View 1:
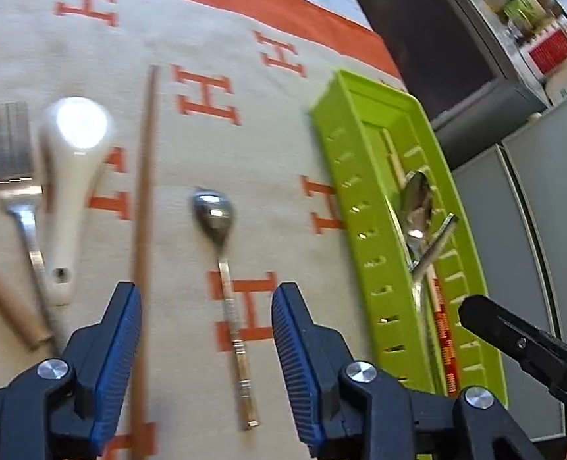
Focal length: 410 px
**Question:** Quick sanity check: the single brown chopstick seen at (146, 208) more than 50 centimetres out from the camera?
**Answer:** no

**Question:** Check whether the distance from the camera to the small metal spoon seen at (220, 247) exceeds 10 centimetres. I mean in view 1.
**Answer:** yes

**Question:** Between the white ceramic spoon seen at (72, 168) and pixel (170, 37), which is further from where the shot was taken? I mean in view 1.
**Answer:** pixel (170, 37)

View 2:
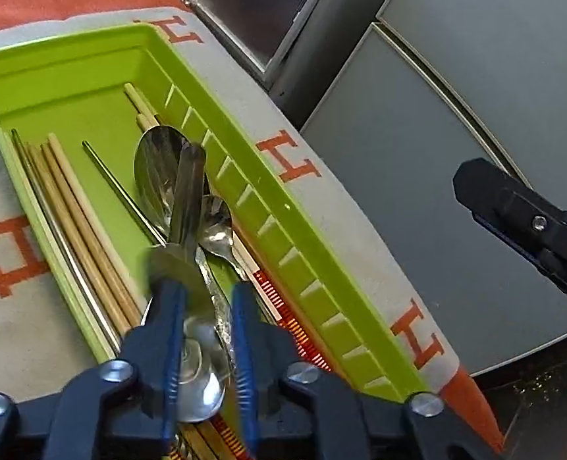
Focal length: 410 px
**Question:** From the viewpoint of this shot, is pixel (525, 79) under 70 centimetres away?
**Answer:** yes

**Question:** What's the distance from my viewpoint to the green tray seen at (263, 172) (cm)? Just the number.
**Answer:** 20.7

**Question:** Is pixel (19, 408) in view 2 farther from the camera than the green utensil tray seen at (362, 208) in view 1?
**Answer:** no

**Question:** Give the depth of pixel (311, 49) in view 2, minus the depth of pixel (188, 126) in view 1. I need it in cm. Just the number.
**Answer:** 38.4

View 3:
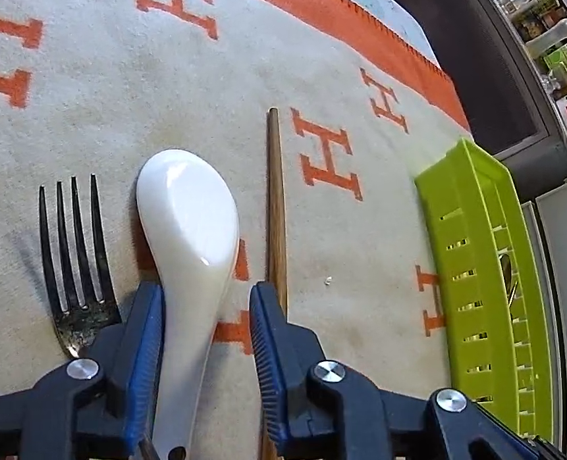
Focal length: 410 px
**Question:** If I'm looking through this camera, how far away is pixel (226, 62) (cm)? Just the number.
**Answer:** 18.7

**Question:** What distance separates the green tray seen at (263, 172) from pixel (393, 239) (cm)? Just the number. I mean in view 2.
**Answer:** 51.2

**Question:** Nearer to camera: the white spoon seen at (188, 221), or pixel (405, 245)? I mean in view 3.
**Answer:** white spoon seen at (188, 221)

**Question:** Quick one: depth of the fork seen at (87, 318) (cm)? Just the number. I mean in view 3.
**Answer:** 10.8

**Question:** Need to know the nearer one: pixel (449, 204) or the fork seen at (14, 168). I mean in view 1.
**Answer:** fork seen at (14, 168)

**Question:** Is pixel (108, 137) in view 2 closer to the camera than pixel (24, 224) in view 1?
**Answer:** no

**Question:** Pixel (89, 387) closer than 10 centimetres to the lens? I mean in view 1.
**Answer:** yes

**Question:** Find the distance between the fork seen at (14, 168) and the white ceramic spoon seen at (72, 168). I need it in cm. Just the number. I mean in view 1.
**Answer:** 3.4

